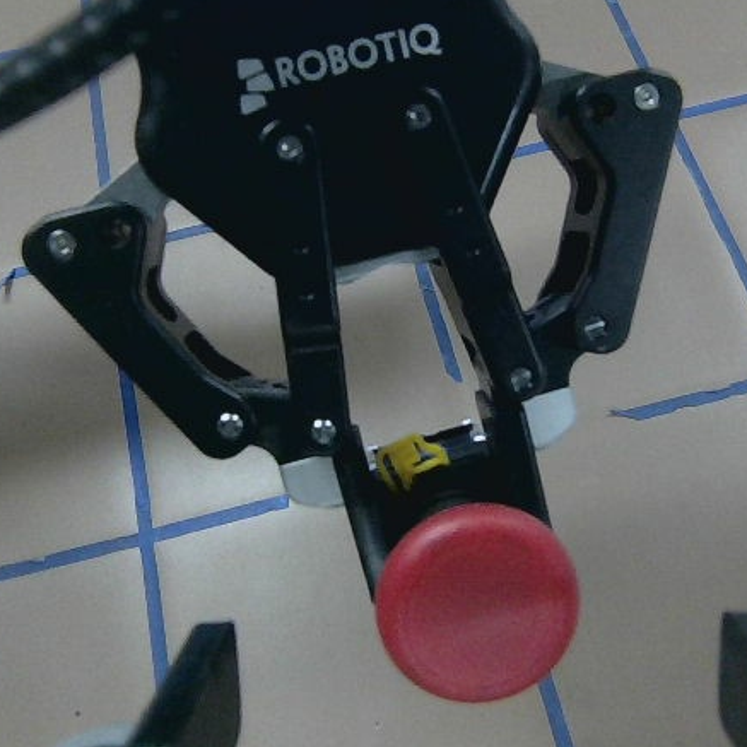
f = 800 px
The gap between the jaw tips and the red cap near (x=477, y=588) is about 0.6 in.
